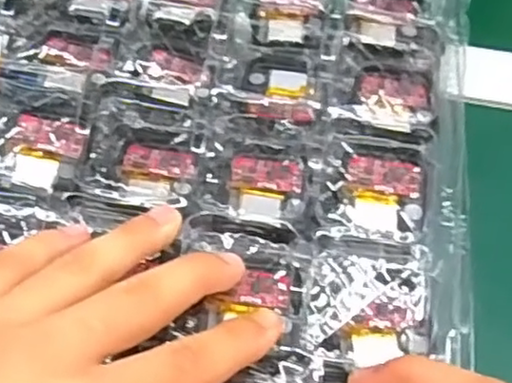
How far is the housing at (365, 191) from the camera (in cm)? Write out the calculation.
Opposite edges: (317, 200), (426, 200)
Real size ≈ 4.4 cm
Apparent size = 426 - 317 = 109 px
Focal length ≈ 650 px
Depth = focal length * real size / apparent size = 650 * 4.4 / 109 = 26.2 cm
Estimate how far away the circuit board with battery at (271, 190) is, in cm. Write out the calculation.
Opposite edges: (228, 183), (305, 183)
Real size ≈ 3.3 cm
Apparent size = 305 - 228 = 77 px
Depth = focal length * real size / apparent size = 650 * 3.3 / 77 = 27.9 cm
